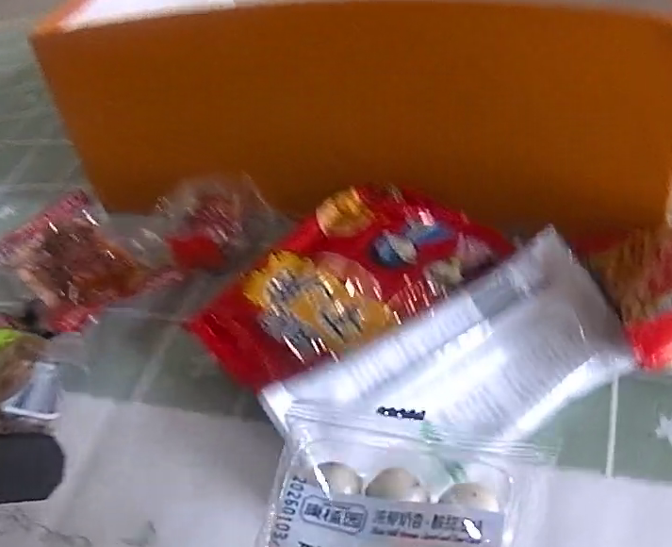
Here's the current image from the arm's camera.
Give me the depth of the spot at pixel (282, 517). Measure in inches. Answer in JSON. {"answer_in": 5.4}
Estimate depth: the spot at pixel (558, 63). Measure in inches. Answer in JSON. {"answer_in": 9.8}
From where this photo was taken, how far away is the spot at pixel (319, 5) in inches? Answer in JSON. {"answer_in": 10.4}
Along the viewing direction, how far away is the spot at pixel (336, 262) in inches? Answer in JSON. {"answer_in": 11.2}
is the spot at pixel (12, 158) more distant from the lens than the spot at pixel (617, 305)
Answer in JSON. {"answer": true}
how far away is the spot at pixel (319, 5) from the spot at pixel (282, 517)
Measure in inches. Answer in JSON. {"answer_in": 7.8}
depth from camera for the spot at pixel (351, 148)
Measure in inches. Answer in JSON. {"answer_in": 12.1}
What is the true 3D distance from the spot at pixel (351, 148) to the spot at pixel (336, 262) in inches? Answer in JSON. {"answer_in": 2.2}
